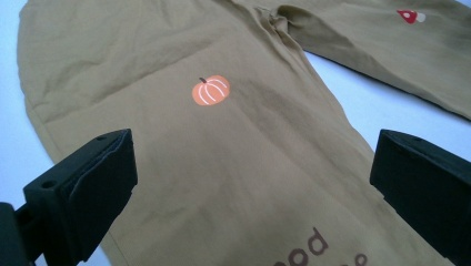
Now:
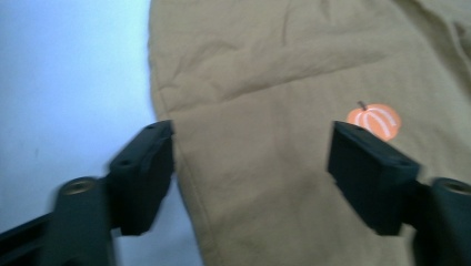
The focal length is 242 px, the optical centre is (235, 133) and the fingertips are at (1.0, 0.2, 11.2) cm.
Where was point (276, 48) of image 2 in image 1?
[127, 55]
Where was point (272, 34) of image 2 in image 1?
[126, 46]
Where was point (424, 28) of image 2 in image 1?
[240, 16]
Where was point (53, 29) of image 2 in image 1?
out of view
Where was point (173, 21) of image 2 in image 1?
[39, 54]
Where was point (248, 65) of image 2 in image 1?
[107, 73]
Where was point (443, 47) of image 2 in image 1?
[252, 25]
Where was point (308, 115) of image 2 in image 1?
[161, 97]
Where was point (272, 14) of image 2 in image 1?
[125, 32]
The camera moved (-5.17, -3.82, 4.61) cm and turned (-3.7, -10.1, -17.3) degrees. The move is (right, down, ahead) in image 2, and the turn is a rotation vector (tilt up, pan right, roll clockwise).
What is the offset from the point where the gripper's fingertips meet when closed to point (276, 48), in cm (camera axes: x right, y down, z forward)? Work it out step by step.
In image 1: (127, 55)
Lens distortion: small
Corrected for the turn = (127, 55) rotated by (3.7, 10.1, 17.3) degrees = (201, 20)
Disparity in x = 201 - 276 = -75 px
Pixels from centre = 201 - 235 = -34 px
Depth = (focal length × move right - pixels from centre × move ahead) / disparity = (242 × (-5.17) - (-34) × 4.61) / (-75) = (-1251.14 - (-156.74)) / (-75) = -1094.4 / (-75) = 14.6 cm
Right of the camera = (x - centre x) × depth / focal length = (276 - 235) × 14.6 / 242 = 2.5 cm
Down from the camera = (y - centre y) × depth / focal length = (48 - 133) × 14.6 / 242 = -5.1 cm
Offset = (right, down, depth) - fingertips = (2.5, -5.1, 14.6) - (1.0, 0.2, 11.2) = (1.5, -5.3, 3.4) cm
Would the fingertips close on that exact spot? no
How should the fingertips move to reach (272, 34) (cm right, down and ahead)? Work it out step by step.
In image 1: (126, 46)
Lens distortion: small
Corrected for the turn = (126, 46) rotated by (3.7, 10.1, 17.3) degrees = (203, 11)
Disparity in x = 203 - 272 = -69 px
Pixels from centre = 203 - 235 = -32 px
Depth = (focal length × move right - pixels from centre × move ahead) / disparity = (242 × (-5.17) - (-32) × 4.61) / (-69) = (-1251.14 - (-147.52)) / (-69) = -1103.62 / (-69) = 16.0 cm
Right of the camera = (x - centre x) × depth / focal length = (272 - 235) × 16.0 / 242 = 2.4 cm
Down from the camera = (y - centre y) × depth / focal length = (34 - 133) × 16.0 / 242 = -6.5 cm
Offset = (right, down, depth) - fingertips = (2.4, -6.5, 16.0) - (1.0, 0.2, 11.2) = (1.4, -6.7, 4.8) cm
Would the fingertips close on that exact spot? no
